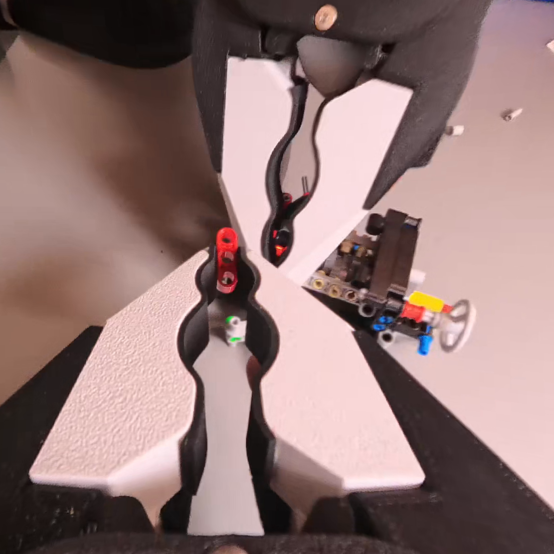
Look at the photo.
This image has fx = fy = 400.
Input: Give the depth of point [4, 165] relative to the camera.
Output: 24.9 cm
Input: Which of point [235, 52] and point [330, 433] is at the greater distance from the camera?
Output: Point [235, 52]
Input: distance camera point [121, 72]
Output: 32.4 cm
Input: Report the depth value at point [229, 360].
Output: 19.9 cm
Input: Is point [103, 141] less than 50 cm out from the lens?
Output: Yes
